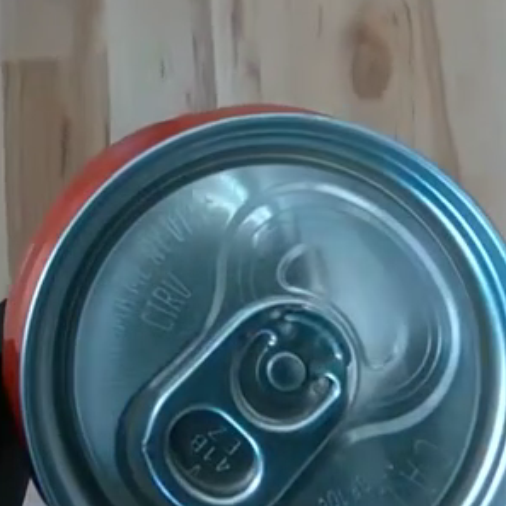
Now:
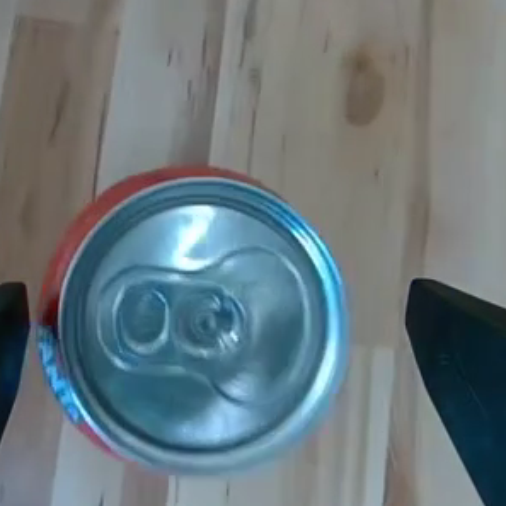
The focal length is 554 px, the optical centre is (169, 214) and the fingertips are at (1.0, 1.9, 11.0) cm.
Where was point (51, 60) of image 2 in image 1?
[46, 100]
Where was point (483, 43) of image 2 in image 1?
out of view
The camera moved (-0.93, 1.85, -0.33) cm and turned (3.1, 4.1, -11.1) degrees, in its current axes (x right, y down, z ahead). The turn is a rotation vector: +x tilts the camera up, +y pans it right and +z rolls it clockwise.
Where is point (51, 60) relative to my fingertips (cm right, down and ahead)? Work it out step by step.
In image 1: (46, 100)
Lens distortion: small
With the camera's turn undone = (46, 100) rotated by (-3.1, -4.1, 11.1) degrees = (27, 104)
Parallax in y = 104 - 60 = 44 px
Pixels from centre = 104 - 214 = -110 px
Depth = (focal length × move down - pixels from centre × move ahead) / parallax = (554 × 1.85 - (-110) × (-0.33)) / 44 = (1024.9 - 36.3) / 44 = 988.6 / 44 = 22.5 cm
Right of the camera = (x - centre x) × depth / focal length = (51 - 169) × 22.5 / 554 = -4.8 cm
Down from the camera = (y - centre y) × depth / focal length = (60 - 214) × 22.5 / 554 = -6.3 cm
Offset = (right, down, depth) - fingertips = (-4.8, -6.3, 22.5) - (1.0, 1.9, 11.0) = (-5.8, -8.2, 11.5) cm
Between the fingers? no
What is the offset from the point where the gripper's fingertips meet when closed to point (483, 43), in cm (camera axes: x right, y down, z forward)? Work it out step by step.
In image 1: out of view, so can't triangulate
Depth ≈ 25.3 cm
Right of the camera ≈ 14.5 cm
Down from the camera ≈ -7.9 cm
Offset = (right, down, depth) - fingertips = (14.5, -7.9, 25.3) - (1.0, 1.9, 11.0) = (13.5, -9.8, 14.3) cm
Between the fingers? no
